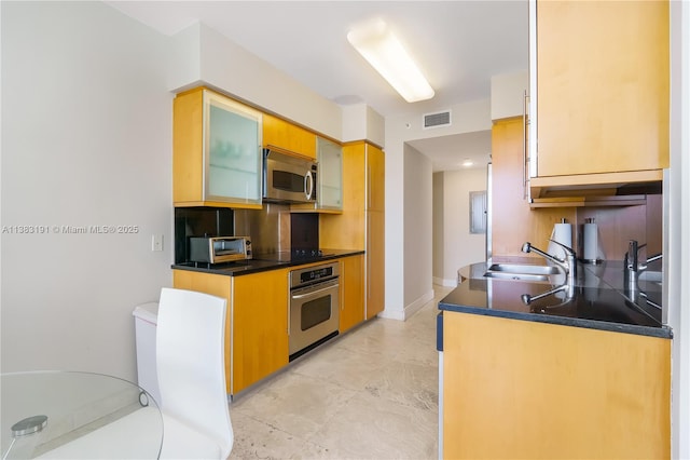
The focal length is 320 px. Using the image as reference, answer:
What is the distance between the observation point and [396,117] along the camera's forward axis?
412 cm

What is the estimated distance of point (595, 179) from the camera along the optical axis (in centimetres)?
110

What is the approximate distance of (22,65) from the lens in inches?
66.8

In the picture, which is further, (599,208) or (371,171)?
(371,171)

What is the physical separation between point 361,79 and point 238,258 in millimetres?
2037

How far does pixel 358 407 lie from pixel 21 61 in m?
2.82

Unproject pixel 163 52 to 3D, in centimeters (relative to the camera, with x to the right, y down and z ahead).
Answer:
(-134, -131, 235)

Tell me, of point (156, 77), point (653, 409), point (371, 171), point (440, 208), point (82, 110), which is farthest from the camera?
point (440, 208)

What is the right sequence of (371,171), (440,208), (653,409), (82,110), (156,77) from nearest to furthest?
(653,409) → (82,110) → (156,77) → (371,171) → (440,208)

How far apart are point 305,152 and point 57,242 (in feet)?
6.96

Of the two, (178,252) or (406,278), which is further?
(406,278)

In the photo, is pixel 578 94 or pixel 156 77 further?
pixel 156 77

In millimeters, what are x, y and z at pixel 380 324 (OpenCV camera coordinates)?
(437, 1177, 3961)

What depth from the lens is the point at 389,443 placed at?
70.9 inches

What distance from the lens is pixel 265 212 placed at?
328cm

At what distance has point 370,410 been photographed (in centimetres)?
212

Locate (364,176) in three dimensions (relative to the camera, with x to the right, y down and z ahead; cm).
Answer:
(24, -64, 381)

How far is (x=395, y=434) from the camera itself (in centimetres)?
188

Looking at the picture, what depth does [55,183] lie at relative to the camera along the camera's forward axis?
1825 mm

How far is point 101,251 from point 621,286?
299 centimetres

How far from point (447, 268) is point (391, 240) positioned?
9.09 ft

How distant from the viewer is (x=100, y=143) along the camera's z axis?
2.03 metres

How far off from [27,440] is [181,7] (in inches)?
93.7
